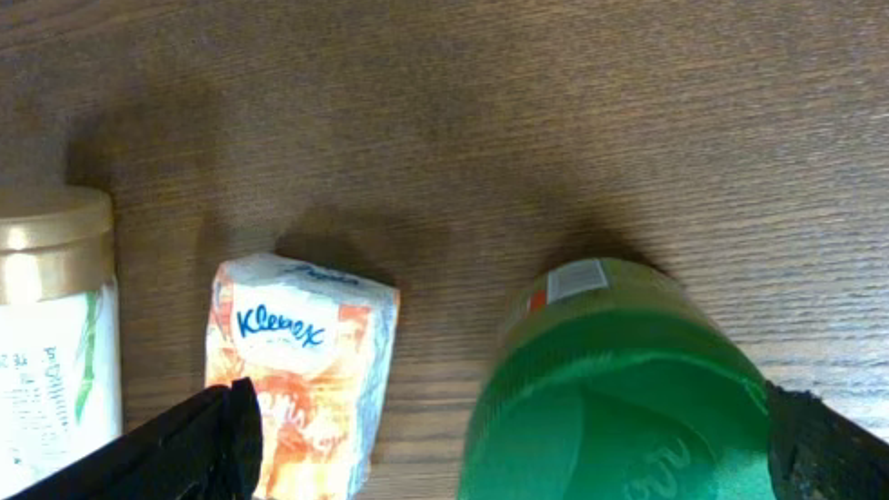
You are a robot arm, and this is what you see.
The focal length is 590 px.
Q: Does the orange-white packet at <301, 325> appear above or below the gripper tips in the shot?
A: Above
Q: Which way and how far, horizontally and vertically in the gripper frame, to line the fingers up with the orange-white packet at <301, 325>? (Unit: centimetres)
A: Left: 5.9 centimetres, down: 3.3 centimetres
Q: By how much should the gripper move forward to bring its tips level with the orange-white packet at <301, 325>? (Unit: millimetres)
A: 72 millimetres
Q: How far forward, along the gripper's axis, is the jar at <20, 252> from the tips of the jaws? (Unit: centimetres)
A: 7.6 centimetres
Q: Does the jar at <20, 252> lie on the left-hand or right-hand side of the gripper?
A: Left
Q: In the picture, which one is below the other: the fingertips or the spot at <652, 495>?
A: The spot at <652, 495>
